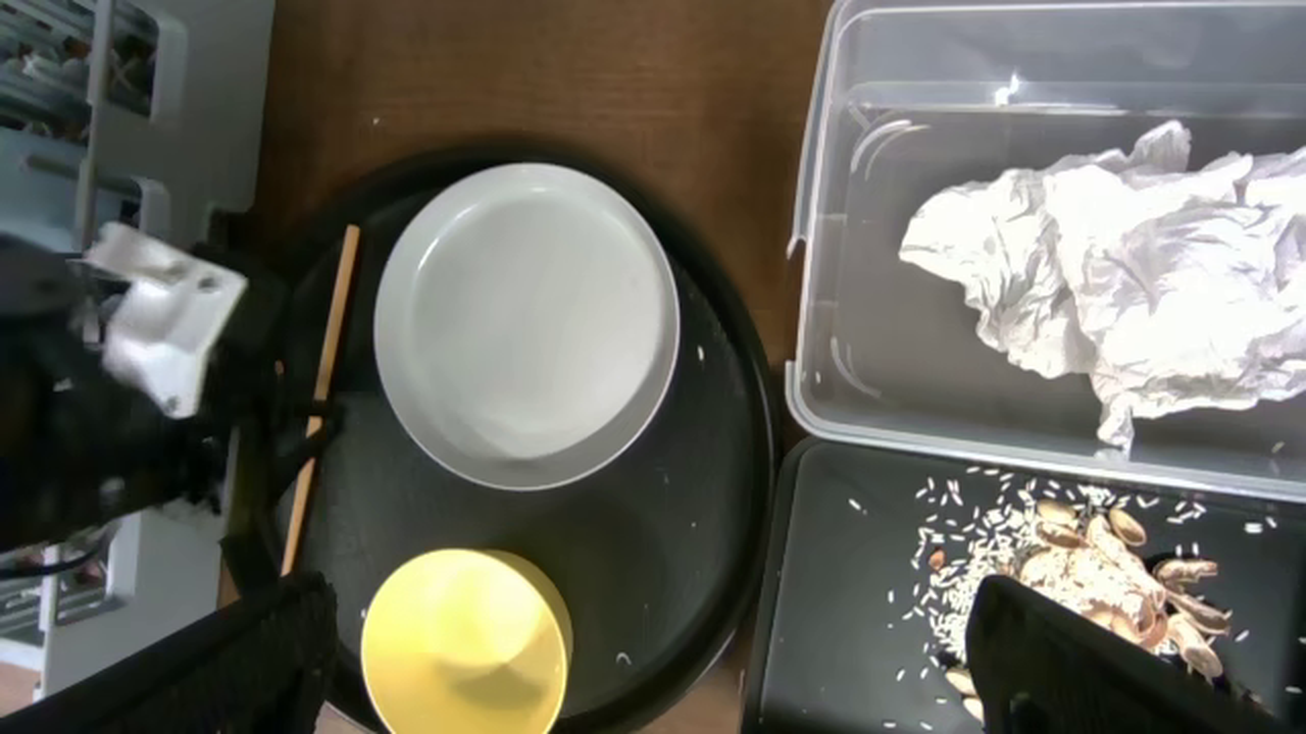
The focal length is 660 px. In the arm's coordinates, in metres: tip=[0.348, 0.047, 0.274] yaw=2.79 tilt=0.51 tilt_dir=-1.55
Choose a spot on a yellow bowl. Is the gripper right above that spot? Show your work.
Yellow bowl: pixel (470, 622)
Where the gripper would land: (750, 450)
Gap right in the picture ~ -0.165 m
Gap up in the picture ~ -0.106 m
Picture right, in the arm's axes = (cos(yaw), sin(yaw)) = (cos(2.79), sin(2.79)) = (-0.939, 0.344)
Picture up, in the arm's axes = (-sin(yaw), cos(yaw)) = (-0.344, -0.939)
Move = gap right * picture right + gap up * picture up = -0.165 * (-0.939, 0.344) + (-0.106) * (-0.344, -0.939) = (0.191, 0.043) m
Target = tip + move = (0.348, 0.047) + (0.191, 0.043) = (0.539, 0.090) m
Distance to move = sqrt(0.191**2 + 0.043**2) = 0.196 m
Lined up (within 0.02 m)? 0.196 >= 0.02, so no
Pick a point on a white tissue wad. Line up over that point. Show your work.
White tissue wad: pixel (1123, 257)
Where the gripper would land: (750, 450)
Gap right in the picture ~ 0.171 m
Gap up in the picture ~ 0.095 m
Picture right, in the arm's axes = (cos(yaw), sin(yaw)) = (cos(2.79), sin(2.79)) = (-0.939, 0.344)
Picture up, in the arm's axes = (-sin(yaw), cos(yaw)) = (-0.344, -0.939)
Move = gap right * picture right + gap up * picture up = 0.171 * (-0.939, 0.344) + 0.095 * (-0.344, -0.939) = (-0.193, -0.030) m
Target = tip + move = (0.348, 0.047) + (-0.193, -0.030) = (0.155, 0.017) m
Distance to move = sqrt((-0.193)**2 + (-0.030)**2) = 0.195 m
Already lined up (within 0.02 m)? 0.195 >= 0.02, so no
